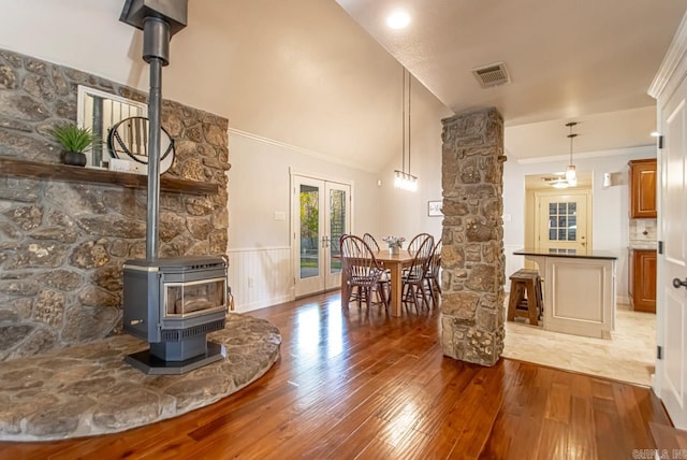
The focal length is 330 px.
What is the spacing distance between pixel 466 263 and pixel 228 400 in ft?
7.05

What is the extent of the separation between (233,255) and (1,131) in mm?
2435

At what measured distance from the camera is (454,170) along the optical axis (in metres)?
3.04

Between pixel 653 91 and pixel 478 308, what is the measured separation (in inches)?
80.7

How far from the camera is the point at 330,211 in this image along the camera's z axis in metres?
6.02

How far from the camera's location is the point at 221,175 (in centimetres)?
397

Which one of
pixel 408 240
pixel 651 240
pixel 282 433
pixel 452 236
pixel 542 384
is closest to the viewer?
pixel 282 433

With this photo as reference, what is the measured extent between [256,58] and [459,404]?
3689 mm

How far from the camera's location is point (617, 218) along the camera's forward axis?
5.18m

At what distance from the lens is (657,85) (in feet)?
7.61

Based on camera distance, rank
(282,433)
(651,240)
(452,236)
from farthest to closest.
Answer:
(651,240)
(452,236)
(282,433)

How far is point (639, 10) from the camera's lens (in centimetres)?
162

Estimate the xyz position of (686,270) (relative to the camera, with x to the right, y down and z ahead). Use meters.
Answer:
(1.83, 0.21, 1.78)

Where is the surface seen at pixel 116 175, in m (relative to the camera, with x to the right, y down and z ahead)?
(-1.93, -0.46, 2.85)

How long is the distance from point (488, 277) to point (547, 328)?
1600mm

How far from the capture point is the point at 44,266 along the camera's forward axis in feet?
8.70

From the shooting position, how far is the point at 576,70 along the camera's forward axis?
220 centimetres

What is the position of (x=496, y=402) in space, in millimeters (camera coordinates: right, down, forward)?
(1015, 1143, 2217)

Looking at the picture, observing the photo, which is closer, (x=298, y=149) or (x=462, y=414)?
(x=462, y=414)

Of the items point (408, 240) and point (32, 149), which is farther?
point (408, 240)

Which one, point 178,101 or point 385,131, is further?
point 385,131

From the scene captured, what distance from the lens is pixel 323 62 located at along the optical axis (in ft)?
13.2

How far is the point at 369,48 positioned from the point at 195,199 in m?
2.70
